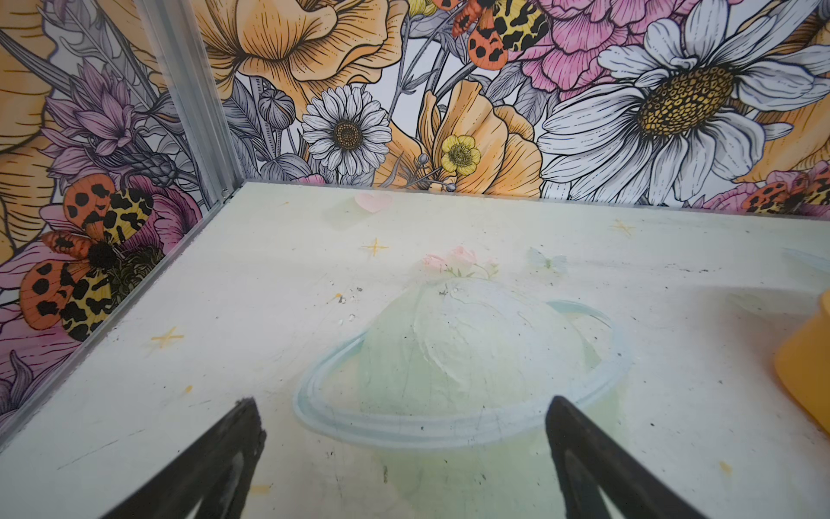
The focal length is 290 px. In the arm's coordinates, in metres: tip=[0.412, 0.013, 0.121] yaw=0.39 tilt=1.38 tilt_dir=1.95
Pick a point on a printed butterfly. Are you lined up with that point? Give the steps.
Printed butterfly: at (511, 27)
Going straight down, the gripper lands: below the image
Offset right in the image ≈ 0.128 m
Offset up in the image ≈ 0.385 m
Image right, in the arm's axes = (cos(yaw), sin(yaw)) = (cos(0.39), sin(0.39)) = (0.925, 0.380)
Image up, in the arm's axes = (-sin(yaw), cos(yaw)) = (-0.380, 0.925)
Move = offset right × image right + offset up × image up = 0.128 × (0.925, 0.380) + 0.385 × (-0.380, 0.925) = (-0.028, 0.405) m
New position = tip + move = (0.412, 0.013) + (-0.028, 0.405) = (0.384, 0.418) m
Distance to move = √((-0.028)² + 0.405²) = 0.406 m
Lined up (within 0.02 m)? 0.406 ≥ 0.02, so no
